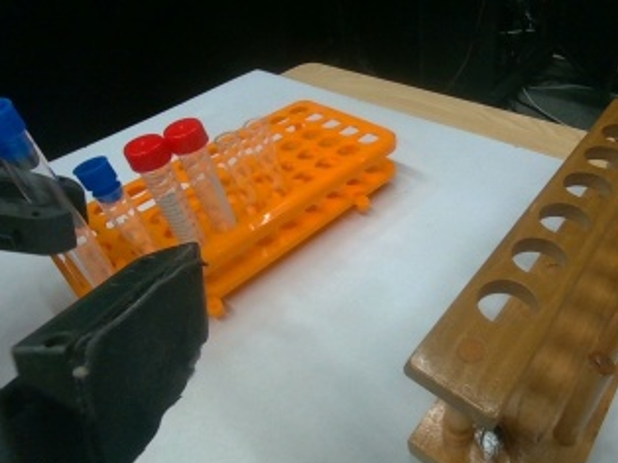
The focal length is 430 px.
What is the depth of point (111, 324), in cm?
6.0
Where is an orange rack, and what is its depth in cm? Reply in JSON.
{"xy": [333, 148], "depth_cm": 33.5}
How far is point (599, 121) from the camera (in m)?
0.258
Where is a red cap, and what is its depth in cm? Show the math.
Pixel: (185, 134)
Edges: (168, 145), (201, 128)
Span in the image = sqrt((201 - 168)^2 + (145 - 128)^2) = 37 px
Real span: about 1.9 cm
Distance = focal length * real span / span in the image = 430 * 1.9 / 37 = 22.1 cm
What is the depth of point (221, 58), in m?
1.236
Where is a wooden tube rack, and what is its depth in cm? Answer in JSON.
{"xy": [518, 359], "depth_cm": 14.7}
